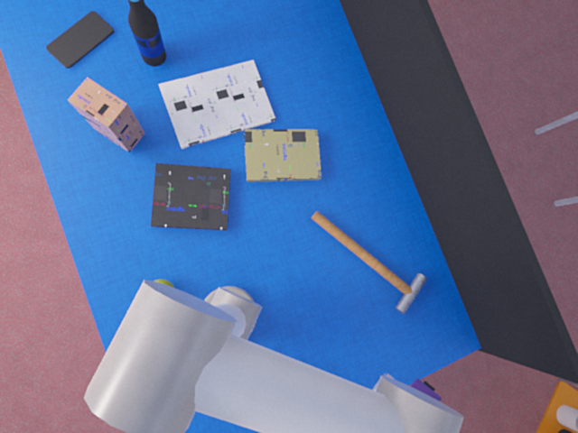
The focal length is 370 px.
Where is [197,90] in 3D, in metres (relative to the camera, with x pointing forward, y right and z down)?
(0.927, -0.230, -0.317)

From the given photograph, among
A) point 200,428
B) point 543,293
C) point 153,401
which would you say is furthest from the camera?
point 200,428

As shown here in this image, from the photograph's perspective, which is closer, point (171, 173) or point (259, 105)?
point (171, 173)

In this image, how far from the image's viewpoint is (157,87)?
92.1cm

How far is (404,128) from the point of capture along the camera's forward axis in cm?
96.4

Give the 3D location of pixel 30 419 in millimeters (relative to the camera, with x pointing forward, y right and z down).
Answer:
(1352, -948, 743)

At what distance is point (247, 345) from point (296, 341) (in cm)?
55.9

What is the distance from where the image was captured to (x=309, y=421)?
360 mm

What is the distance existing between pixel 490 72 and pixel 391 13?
1350 mm

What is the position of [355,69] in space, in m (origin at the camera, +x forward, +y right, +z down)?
(1.023, 0.184, -0.407)

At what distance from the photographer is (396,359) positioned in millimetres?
937

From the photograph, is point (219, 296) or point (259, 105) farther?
point (259, 105)

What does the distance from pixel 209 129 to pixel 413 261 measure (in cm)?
62.8

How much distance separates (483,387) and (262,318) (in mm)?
1337

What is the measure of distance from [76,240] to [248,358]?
26.22 inches

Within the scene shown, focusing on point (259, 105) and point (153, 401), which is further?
point (259, 105)

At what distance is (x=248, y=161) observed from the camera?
2.991 ft

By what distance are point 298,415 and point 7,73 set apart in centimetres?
179.0

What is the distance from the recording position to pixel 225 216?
34.95 inches

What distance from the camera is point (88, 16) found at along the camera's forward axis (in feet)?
2.971

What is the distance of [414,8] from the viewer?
0.781 metres

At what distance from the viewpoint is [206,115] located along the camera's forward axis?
0.923 meters

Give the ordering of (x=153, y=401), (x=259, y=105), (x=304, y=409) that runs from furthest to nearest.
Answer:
(x=259, y=105), (x=304, y=409), (x=153, y=401)
